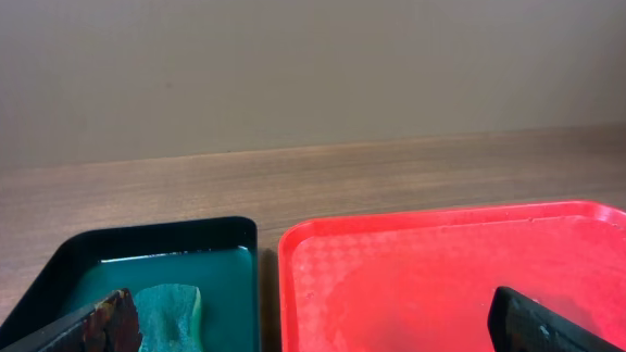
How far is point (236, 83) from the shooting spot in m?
0.560

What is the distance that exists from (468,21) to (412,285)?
0.463 meters

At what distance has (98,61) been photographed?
51.3 centimetres

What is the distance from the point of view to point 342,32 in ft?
1.812

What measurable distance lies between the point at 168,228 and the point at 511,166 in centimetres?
50.3

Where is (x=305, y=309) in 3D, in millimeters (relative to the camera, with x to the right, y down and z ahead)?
(-6, 117, 306)

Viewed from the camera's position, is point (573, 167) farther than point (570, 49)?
No

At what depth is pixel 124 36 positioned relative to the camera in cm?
50.4

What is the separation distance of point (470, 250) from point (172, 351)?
0.298 meters

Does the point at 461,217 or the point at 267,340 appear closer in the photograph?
the point at 267,340

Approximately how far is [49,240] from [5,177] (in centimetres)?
22.6

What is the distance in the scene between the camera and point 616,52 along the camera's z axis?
65.0 cm

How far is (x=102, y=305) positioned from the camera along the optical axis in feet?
0.266

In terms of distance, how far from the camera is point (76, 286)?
12.95 inches

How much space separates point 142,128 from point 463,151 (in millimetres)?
534

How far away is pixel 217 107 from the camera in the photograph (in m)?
0.572

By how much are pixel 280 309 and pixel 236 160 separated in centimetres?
33.7

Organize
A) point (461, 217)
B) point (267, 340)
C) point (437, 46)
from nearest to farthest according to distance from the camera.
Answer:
point (267, 340)
point (461, 217)
point (437, 46)

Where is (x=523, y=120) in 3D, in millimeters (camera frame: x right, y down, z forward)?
(411, -109, 684)

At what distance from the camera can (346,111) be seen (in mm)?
613

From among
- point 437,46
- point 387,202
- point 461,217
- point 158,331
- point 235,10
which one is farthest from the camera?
point 437,46

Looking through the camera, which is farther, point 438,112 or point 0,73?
point 438,112

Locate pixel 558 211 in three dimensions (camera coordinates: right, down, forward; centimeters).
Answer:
(29.8, 4.3, 42.3)
